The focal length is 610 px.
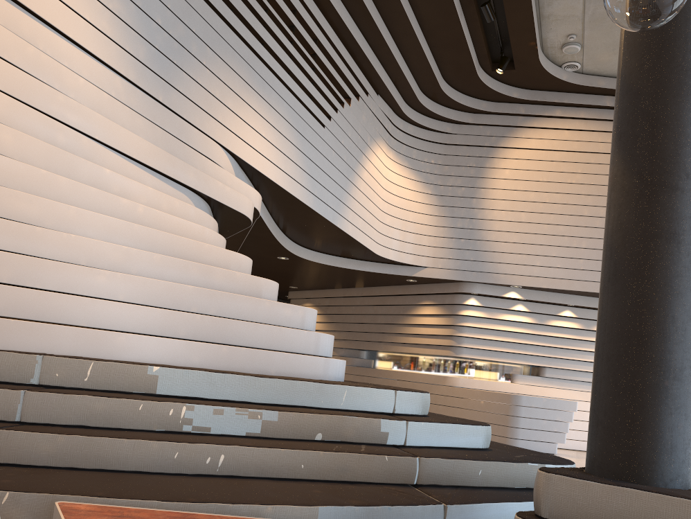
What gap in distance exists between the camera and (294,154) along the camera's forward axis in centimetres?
699

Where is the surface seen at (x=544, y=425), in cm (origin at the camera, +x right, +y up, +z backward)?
(326, -270, -979)

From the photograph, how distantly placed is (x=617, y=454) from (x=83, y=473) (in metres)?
2.37

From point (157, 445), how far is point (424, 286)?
8549mm

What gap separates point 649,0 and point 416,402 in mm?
3271

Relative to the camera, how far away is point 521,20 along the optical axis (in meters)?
8.66

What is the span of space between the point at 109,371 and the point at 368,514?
1614 mm

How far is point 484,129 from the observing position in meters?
10.7

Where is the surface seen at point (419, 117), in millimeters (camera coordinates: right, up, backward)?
(1235, 2359, -10544)

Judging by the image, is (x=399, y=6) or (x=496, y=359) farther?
(x=496, y=359)

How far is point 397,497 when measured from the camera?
3084 millimetres

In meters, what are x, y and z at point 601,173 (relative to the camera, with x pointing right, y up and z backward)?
(4.25, 1.41, -10.37)

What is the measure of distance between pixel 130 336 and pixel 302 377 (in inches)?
47.8

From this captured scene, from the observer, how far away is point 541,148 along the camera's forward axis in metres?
10.5

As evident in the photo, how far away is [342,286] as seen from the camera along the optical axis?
1275 cm

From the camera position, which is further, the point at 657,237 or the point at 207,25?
the point at 207,25

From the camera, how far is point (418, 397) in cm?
421

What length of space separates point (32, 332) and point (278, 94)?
4081mm

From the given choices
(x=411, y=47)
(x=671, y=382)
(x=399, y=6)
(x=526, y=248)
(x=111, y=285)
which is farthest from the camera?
(x=526, y=248)

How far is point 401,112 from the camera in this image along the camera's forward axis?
10.2 meters

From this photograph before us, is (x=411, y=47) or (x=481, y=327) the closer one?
(x=411, y=47)

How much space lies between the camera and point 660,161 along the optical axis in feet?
7.82

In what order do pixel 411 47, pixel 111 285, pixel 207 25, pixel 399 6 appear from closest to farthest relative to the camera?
1. pixel 111 285
2. pixel 207 25
3. pixel 399 6
4. pixel 411 47
